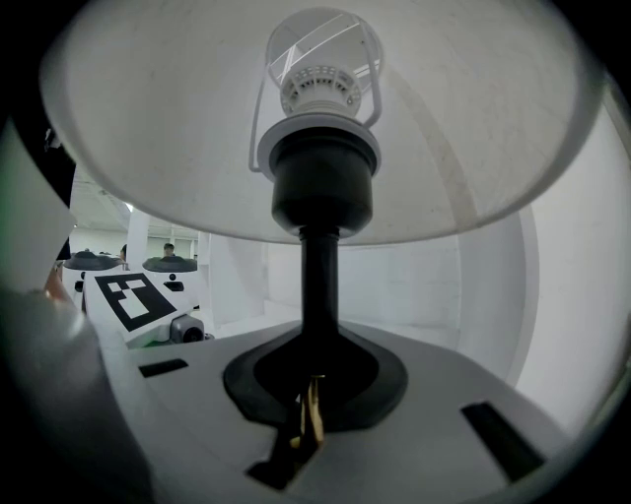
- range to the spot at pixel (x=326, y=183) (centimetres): 7.7
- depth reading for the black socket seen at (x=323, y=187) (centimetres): 7.7
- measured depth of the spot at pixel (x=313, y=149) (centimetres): 7.9
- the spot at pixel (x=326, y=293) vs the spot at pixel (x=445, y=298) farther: spot at pixel (x=445, y=298)
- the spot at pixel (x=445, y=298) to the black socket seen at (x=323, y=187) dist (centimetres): 34.3
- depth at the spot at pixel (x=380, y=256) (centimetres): 34.8
